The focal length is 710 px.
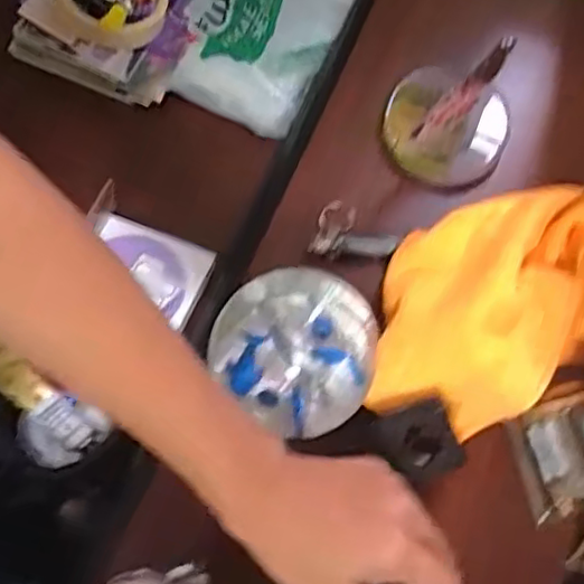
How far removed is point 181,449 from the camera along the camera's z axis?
345 mm

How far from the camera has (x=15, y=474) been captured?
24.67 inches

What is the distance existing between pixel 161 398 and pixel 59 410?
8.75 inches

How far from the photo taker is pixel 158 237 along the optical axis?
56.6cm

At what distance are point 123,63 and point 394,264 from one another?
12.08 inches

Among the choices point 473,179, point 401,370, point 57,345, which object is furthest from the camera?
point 473,179

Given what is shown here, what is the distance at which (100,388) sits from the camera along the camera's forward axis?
1.102ft

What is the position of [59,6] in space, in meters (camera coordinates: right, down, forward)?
(-0.192, -0.237, 0.589)

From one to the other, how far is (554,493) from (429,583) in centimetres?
13.7

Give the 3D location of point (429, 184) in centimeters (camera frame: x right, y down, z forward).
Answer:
(10.5, -8.3, 53.7)

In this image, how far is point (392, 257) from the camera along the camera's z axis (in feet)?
1.625

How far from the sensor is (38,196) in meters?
0.305

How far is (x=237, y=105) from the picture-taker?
2.003 feet

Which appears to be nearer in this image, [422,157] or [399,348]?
[399,348]

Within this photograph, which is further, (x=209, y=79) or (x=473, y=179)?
(x=209, y=79)

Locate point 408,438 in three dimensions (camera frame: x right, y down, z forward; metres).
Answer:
(0.068, 0.084, 0.411)

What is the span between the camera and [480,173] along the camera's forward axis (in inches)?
20.50

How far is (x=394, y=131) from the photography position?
53.4 cm

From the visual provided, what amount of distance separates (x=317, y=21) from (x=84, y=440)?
39.0 cm

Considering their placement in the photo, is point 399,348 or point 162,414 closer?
point 162,414

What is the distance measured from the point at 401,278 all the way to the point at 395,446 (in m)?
0.117

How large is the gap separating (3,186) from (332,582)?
0.237 meters

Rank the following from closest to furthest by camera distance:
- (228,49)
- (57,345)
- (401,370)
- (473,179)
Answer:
(57,345) → (401,370) → (473,179) → (228,49)
